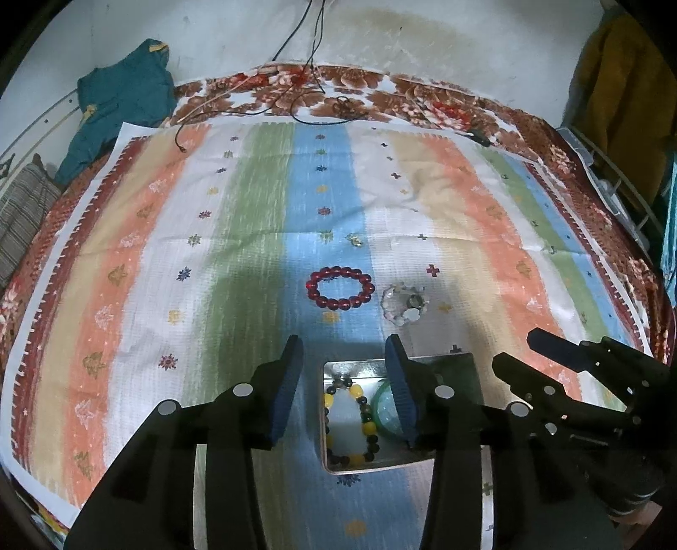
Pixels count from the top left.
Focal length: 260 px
which one is more distant the floral bedspread seen at column 381, row 91 or the striped cloth seen at column 237, row 236
Return JSON. -> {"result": "floral bedspread"}
which one is more distant the point at column 552, row 279 or the point at column 446, row 161
Return JSON. -> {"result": "point at column 446, row 161"}
which one is more distant the point at column 323, row 145 or the point at column 359, row 439
Return JSON. -> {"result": "point at column 323, row 145"}
which one is more distant the point at column 315, row 334 or the point at column 472, row 292
Return JSON. -> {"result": "point at column 472, row 292"}
Where along the depth axis is the point at column 210, row 274, counting from the camera? [mm] Return JSON. -> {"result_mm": 297}
